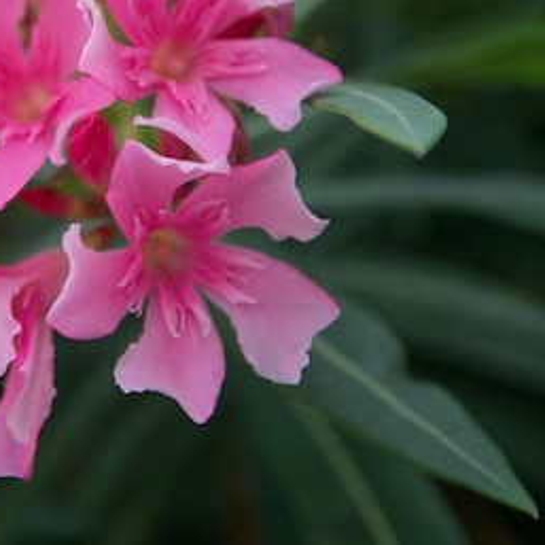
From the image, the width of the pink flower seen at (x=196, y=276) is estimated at 4 cm.
